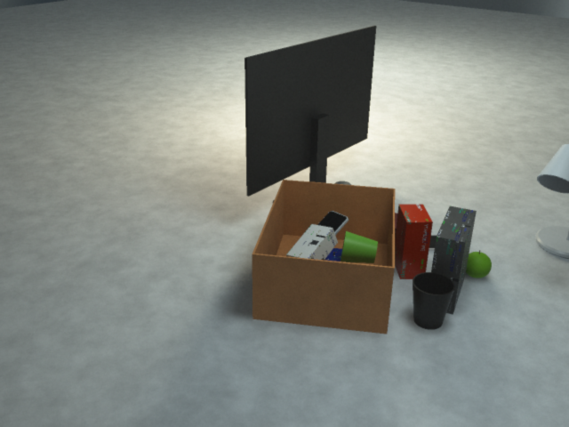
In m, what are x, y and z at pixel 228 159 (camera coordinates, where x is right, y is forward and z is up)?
(-0.206, 2.225, 0.196)

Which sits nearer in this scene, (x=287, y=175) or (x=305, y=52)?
(x=305, y=52)

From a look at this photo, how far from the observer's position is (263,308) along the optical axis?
135.8 centimetres

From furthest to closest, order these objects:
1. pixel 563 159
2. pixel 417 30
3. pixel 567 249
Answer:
pixel 417 30, pixel 567 249, pixel 563 159

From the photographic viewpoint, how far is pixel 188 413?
1121mm

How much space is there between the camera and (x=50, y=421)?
110.0cm

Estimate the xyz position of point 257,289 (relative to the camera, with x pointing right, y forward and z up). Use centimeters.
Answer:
(-5.9, 133.9, -16.7)

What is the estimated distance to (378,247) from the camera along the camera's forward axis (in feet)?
5.46

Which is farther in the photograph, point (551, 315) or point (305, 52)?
point (305, 52)

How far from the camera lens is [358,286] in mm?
1292

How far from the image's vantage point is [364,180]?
2.08 m

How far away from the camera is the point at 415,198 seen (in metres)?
1.95

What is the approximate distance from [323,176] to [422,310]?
0.66m

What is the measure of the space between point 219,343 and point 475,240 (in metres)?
0.82

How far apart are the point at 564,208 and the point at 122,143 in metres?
1.58

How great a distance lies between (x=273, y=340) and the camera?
4.303 ft

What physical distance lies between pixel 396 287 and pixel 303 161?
0.51 meters
